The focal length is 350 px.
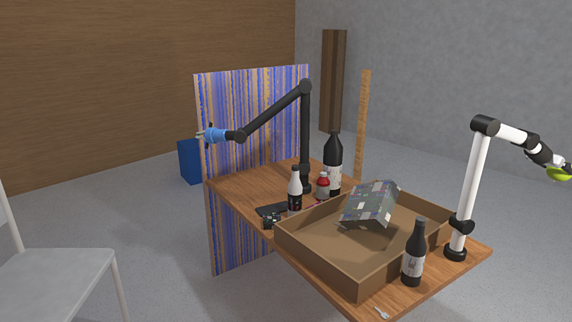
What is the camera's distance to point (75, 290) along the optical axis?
4.247ft

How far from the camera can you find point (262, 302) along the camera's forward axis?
184.7 centimetres

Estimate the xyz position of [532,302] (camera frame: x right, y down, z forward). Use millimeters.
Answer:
(1307, 749, 1853)

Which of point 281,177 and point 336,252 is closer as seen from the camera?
point 336,252

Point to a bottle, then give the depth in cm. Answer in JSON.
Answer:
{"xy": [294, 192], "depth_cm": 139.3}

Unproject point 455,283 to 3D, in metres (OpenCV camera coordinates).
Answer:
(0.958, 0.695, 1.978)

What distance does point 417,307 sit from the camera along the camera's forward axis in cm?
181.8

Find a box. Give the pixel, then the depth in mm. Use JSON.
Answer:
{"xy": [270, 220], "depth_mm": 1391}

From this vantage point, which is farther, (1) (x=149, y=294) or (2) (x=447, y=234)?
(1) (x=149, y=294)

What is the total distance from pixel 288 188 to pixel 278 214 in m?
0.122

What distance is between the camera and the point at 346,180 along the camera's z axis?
1.787 meters

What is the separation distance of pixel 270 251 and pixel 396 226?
3.391 feet

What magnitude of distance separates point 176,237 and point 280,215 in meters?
1.238

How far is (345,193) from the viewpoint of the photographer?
4.925ft

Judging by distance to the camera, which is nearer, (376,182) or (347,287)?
(347,287)

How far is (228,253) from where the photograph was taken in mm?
2031

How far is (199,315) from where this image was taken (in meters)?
1.768

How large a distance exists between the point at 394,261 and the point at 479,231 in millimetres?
1700

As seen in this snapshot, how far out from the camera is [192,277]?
2.020 meters
